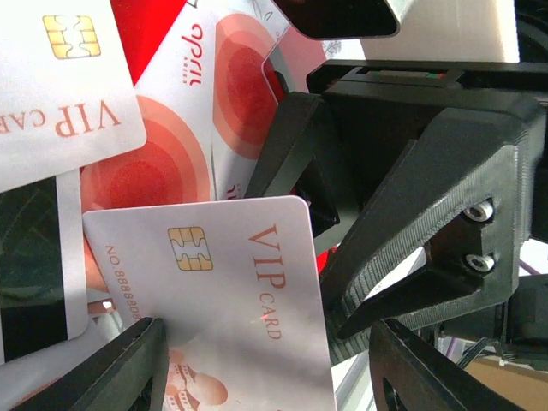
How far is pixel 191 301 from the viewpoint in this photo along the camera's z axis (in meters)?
0.089

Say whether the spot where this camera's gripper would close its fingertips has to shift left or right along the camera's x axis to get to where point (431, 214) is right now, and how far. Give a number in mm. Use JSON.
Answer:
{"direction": "right", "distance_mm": 39}

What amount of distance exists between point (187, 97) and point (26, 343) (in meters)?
0.078

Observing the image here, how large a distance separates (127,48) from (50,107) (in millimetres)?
28

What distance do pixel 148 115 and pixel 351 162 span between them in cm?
8.1

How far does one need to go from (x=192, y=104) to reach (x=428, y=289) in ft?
0.309

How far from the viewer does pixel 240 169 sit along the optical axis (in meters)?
0.140

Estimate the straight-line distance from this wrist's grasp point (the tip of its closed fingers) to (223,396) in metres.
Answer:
0.023

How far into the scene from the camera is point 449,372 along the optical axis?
0.065 meters

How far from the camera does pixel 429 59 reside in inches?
4.85

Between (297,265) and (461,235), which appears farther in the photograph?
(461,235)

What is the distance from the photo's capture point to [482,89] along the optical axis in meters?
0.101

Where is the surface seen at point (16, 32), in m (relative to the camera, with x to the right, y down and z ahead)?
(-0.052, -0.035, 0.072)

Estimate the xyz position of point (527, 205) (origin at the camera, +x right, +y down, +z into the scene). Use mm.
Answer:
(70, 0, 104)

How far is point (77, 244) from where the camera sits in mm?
86

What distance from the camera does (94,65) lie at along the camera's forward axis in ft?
0.285

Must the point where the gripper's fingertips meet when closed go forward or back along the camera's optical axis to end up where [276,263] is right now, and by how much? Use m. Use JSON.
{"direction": "back", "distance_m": 0.018}

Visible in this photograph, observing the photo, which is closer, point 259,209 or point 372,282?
point 259,209

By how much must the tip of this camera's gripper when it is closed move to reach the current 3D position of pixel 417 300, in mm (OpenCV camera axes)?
(44, -6, 18)

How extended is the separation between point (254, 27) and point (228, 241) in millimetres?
100

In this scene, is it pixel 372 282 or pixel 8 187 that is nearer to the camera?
pixel 8 187

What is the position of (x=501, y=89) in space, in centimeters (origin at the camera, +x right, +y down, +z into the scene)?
(6.5, -3.3, 10.7)

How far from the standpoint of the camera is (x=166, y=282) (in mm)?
89

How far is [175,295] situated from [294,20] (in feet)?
0.302

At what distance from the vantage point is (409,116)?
11.3 centimetres
